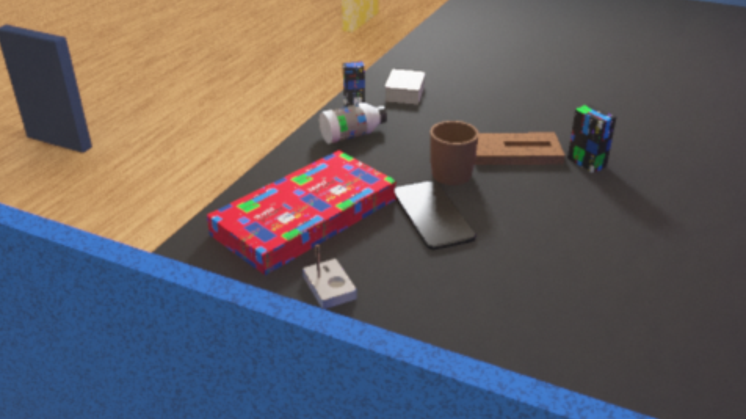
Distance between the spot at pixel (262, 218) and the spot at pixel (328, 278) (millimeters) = 138
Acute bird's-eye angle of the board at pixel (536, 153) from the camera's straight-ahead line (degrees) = 90
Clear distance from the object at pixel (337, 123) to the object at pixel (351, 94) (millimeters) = 13
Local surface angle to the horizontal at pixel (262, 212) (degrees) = 0
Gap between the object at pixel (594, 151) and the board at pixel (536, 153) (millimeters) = 10
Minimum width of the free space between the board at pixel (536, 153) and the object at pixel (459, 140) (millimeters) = 16
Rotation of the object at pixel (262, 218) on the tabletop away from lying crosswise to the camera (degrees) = 45
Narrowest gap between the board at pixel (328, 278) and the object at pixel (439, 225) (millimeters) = 126
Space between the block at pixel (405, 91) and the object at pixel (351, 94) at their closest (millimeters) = 71
